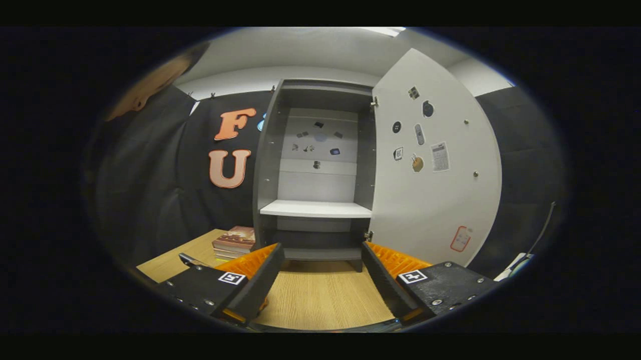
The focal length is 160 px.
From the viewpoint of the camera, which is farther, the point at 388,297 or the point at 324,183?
the point at 324,183

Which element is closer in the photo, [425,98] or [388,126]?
[425,98]

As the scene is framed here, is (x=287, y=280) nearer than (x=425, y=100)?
No

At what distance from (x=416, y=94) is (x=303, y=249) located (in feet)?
2.405

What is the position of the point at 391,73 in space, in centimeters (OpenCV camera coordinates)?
(21.3, -38.3, 33.8)

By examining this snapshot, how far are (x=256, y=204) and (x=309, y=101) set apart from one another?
0.574 m

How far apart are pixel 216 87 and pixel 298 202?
152.3 centimetres

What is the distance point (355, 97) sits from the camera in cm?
58.8

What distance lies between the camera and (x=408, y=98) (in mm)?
284

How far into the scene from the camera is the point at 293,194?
76.2 centimetres

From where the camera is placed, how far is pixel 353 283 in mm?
483

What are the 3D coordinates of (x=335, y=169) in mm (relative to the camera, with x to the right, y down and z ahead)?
(67, -79, 775)

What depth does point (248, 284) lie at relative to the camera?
6.9 centimetres

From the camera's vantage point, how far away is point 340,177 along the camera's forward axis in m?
0.776

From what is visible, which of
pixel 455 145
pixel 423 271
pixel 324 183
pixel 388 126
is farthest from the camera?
pixel 324 183

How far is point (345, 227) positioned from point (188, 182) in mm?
1197

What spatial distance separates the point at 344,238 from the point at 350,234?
0.224 ft

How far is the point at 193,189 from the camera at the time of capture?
918 millimetres

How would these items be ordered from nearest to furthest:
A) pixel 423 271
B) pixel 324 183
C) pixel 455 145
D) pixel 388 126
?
pixel 423 271 → pixel 455 145 → pixel 388 126 → pixel 324 183

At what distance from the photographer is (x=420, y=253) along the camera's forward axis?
23.1cm

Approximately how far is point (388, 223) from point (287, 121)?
70.6 centimetres

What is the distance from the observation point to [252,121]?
0.967 meters

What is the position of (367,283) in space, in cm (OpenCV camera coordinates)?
(17.2, 42.5, 47.2)
